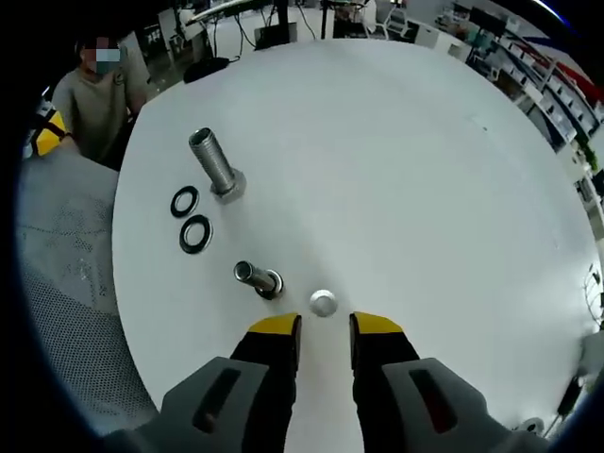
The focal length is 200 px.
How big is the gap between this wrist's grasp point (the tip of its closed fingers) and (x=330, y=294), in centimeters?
1.0

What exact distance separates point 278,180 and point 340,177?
5.4cm

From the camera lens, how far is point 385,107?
22.4cm

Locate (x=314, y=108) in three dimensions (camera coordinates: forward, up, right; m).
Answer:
(0.217, 0.147, -0.004)

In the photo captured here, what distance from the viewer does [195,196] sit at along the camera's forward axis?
165 mm

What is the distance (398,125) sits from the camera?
20.8cm

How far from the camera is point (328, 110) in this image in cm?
21.5

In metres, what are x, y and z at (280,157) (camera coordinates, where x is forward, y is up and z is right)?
(0.183, 0.067, -0.036)

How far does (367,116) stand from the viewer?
212 mm

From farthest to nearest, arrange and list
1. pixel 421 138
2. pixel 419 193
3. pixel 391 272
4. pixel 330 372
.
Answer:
pixel 421 138
pixel 419 193
pixel 391 272
pixel 330 372

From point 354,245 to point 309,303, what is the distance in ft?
0.177

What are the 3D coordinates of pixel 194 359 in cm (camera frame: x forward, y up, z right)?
(10.8, -10.5, -9.7)

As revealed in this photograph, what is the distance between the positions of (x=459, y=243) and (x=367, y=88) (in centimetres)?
25.2

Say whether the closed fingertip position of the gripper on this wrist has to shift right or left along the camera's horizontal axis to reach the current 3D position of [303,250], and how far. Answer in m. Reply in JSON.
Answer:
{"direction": "left", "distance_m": 0.022}

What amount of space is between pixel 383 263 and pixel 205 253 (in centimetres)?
14.2

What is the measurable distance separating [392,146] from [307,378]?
226 mm

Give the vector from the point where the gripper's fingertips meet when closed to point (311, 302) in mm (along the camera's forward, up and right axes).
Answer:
(4, 2, -16)

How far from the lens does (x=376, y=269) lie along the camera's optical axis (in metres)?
0.141

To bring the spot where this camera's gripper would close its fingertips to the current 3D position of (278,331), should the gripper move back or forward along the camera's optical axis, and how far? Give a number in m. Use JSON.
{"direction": "back", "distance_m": 0.047}

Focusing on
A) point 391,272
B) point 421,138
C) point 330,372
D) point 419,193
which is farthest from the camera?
point 421,138

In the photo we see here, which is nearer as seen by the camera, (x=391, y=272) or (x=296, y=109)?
(x=391, y=272)

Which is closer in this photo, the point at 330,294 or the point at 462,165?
the point at 330,294

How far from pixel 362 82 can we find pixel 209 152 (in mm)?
269

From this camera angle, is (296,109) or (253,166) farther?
(296,109)

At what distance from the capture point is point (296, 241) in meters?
0.149

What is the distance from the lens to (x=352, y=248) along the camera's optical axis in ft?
0.482

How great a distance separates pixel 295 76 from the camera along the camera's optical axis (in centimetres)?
25.9
